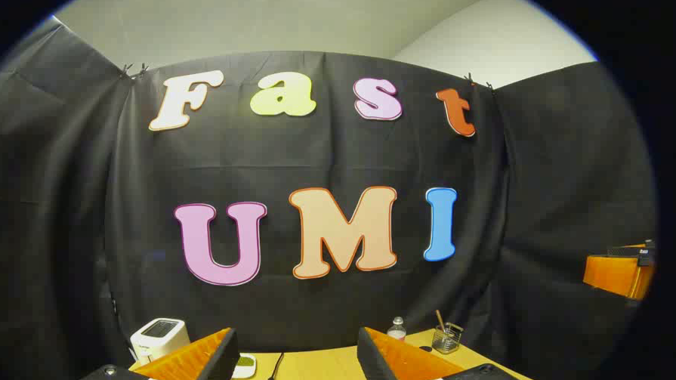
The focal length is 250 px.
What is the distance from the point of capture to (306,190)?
2.337 feet

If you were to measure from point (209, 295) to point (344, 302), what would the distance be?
0.436m

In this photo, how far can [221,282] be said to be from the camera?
62.3 centimetres

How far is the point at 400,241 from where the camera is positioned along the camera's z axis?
0.756m

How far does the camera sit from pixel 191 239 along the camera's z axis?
24.89 inches

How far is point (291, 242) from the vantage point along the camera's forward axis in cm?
68.9

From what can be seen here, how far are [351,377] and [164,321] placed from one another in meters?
0.622

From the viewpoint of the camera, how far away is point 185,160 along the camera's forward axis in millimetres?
678

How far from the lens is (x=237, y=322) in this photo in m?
0.608

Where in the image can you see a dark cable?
[271,378]

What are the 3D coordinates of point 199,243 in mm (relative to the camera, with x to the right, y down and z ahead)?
(-424, 178, 635)

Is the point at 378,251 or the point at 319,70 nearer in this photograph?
the point at 378,251

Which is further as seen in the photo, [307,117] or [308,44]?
[308,44]

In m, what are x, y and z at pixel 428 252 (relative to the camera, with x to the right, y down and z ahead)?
(0.315, 0.228, 0.758)

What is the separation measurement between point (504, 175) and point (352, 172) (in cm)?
65.7

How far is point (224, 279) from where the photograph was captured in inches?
24.69

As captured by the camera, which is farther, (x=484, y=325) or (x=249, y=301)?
(x=484, y=325)

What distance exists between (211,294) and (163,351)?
0.895 feet
